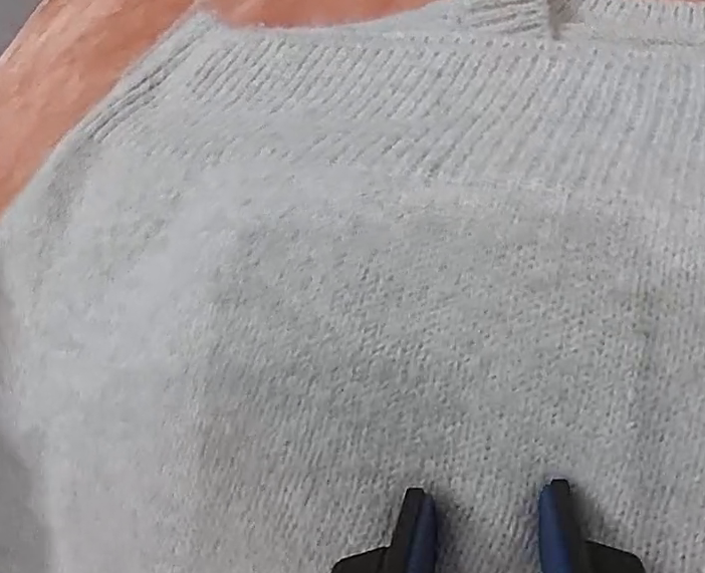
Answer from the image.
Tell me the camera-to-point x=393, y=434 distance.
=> 12.1 cm, roughly.
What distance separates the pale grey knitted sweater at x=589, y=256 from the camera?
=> 12.1 cm or so.
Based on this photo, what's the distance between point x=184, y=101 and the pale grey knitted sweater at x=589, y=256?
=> Approximately 15.5 cm.
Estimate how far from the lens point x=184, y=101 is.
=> It's about 21.1 cm away.
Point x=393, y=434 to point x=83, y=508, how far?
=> Just about 9.2 cm.
